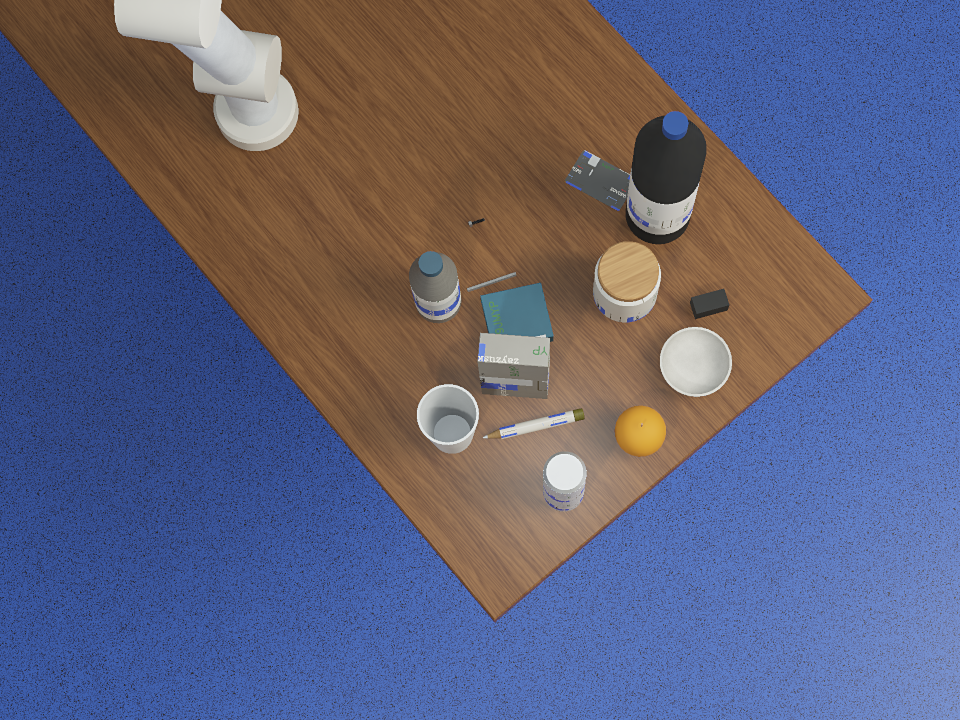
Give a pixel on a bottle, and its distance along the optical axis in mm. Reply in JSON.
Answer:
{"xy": [664, 178], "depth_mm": 2043}

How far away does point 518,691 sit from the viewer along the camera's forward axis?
9.411ft

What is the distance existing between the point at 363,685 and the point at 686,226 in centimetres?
107.4

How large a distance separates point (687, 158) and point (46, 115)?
158.4 cm

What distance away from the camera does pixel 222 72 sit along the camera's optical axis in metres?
2.072

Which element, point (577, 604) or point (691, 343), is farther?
point (577, 604)

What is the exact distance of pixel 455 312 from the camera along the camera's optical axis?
224.3cm

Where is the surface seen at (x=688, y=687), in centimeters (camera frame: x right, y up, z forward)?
(35.4, -55.6, 286.0)

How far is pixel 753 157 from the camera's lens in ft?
10.183

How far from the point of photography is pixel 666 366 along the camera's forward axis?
221.3 centimetres

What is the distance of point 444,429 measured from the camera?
2211mm

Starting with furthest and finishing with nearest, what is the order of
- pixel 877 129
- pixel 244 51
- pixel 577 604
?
pixel 877 129 → pixel 577 604 → pixel 244 51

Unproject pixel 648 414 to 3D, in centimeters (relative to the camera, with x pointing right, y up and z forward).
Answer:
(21.5, -7.0, 215.2)

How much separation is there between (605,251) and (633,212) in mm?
79

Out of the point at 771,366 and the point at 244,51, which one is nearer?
the point at 244,51

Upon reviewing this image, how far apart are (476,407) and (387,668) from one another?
92.2 cm

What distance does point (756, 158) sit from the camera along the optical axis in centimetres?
310.3

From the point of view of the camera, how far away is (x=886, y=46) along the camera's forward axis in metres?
3.152
